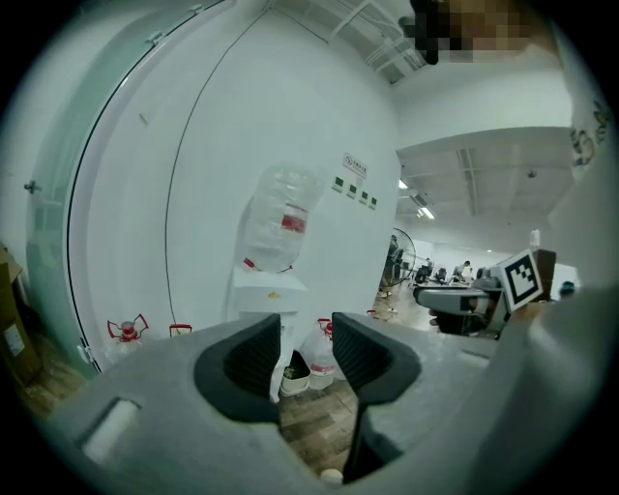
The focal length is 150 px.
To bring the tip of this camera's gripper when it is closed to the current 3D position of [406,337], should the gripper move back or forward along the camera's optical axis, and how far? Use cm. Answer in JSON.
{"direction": "back", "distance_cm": 4.7}

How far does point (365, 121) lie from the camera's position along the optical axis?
100.8 centimetres

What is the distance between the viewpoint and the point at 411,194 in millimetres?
3432

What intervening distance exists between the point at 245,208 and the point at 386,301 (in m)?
3.534

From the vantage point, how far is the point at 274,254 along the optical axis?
22.35 inches

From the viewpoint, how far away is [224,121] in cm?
55.1

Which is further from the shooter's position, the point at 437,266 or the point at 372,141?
the point at 437,266

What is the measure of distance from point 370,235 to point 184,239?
1273 mm

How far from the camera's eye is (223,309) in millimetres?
692

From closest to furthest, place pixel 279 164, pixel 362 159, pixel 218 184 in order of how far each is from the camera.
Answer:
pixel 279 164
pixel 218 184
pixel 362 159

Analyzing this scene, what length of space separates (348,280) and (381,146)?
1274mm

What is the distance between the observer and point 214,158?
1.870 feet

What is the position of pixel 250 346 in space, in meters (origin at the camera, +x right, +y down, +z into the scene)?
(-0.033, 0.058, 0.070)

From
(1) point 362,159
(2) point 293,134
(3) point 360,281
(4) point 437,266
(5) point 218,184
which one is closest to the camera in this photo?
(5) point 218,184

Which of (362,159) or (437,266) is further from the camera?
(437,266)

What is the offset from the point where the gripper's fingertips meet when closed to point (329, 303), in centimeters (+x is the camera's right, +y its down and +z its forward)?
(14.5, 39.3, 94.8)

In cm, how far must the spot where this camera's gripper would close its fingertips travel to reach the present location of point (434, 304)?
17.7

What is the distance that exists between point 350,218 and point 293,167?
640 mm

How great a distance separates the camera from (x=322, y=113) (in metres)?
0.808

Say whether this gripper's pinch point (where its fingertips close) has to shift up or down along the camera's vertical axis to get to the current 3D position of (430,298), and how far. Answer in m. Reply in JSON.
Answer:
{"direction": "down", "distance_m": 0.023}

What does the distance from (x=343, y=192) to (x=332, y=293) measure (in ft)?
2.431

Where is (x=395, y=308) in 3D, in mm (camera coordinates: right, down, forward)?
(1843, 1387, 2727)

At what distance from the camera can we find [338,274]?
105.8 centimetres

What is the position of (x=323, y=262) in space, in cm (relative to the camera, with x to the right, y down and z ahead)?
(9.7, 12.2, 97.8)

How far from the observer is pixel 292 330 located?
61.2cm

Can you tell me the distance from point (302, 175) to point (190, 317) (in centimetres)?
89.6

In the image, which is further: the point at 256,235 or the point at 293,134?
the point at 293,134
